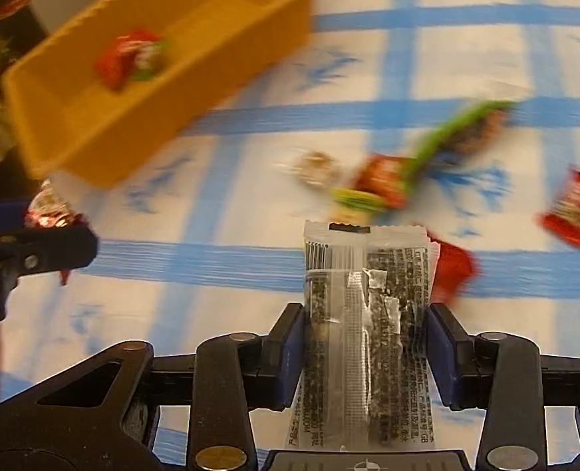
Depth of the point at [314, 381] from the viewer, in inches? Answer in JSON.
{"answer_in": 5.2}
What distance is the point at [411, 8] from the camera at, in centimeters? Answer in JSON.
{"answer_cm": 38.9}
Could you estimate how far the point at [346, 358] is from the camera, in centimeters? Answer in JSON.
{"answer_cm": 13.3}
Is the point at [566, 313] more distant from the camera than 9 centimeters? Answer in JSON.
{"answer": true}
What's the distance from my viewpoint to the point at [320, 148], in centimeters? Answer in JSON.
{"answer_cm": 33.1}
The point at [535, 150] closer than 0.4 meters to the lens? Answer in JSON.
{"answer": true}
